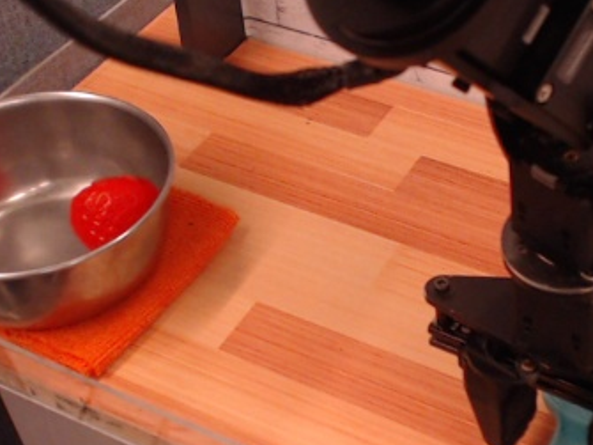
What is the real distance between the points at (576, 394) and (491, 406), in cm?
3.2
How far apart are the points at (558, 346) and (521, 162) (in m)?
0.071
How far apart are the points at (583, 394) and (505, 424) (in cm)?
3.9
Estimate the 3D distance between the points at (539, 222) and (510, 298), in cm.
6.4
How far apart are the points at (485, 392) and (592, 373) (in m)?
0.047
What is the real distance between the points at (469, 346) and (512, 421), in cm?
4.2
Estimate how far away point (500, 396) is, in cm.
36.7
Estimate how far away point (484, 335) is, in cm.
36.3
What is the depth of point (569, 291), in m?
0.300
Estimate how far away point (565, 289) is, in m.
0.300
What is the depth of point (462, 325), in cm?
37.6
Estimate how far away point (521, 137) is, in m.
0.302
